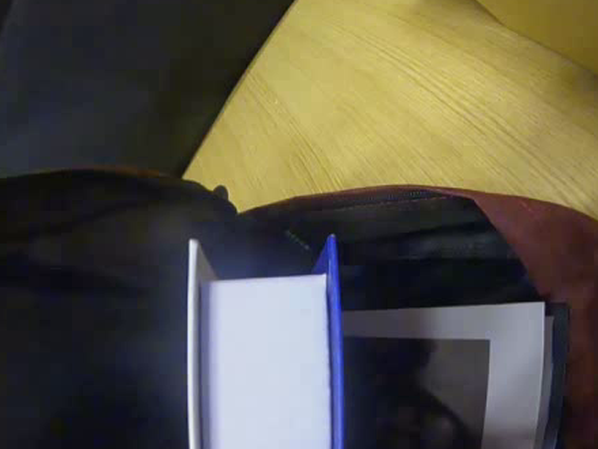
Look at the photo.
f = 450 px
- the spot at [393, 75] distance to camera: 356 mm
- the spot at [125, 59] camera distance: 445 mm
- the spot at [224, 153] distance to camera: 560 mm
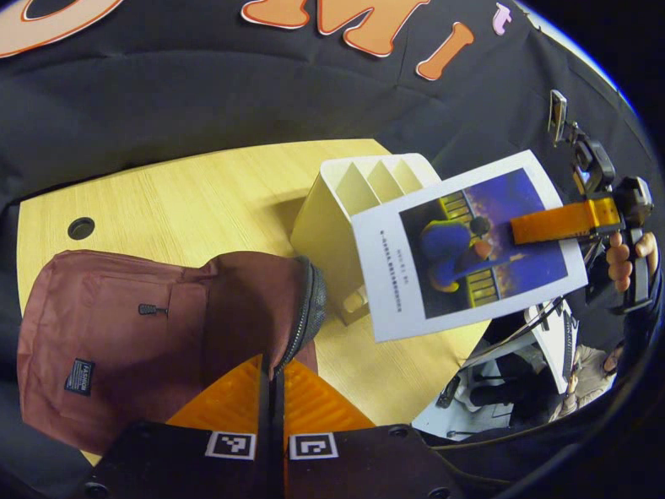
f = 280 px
- the spot at [236, 67] distance to camera: 345 mm
- the spot at [135, 119] camera distance: 326 mm
- the spot at [49, 143] distance to camera: 228 mm
